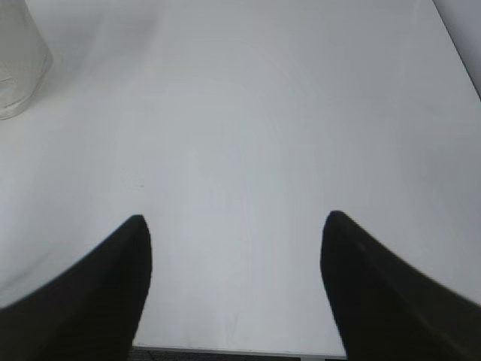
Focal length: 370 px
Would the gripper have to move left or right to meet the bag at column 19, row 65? left
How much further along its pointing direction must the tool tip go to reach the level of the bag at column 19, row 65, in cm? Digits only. 32.3
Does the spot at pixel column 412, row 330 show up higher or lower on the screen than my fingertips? lower
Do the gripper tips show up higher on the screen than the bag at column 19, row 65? no
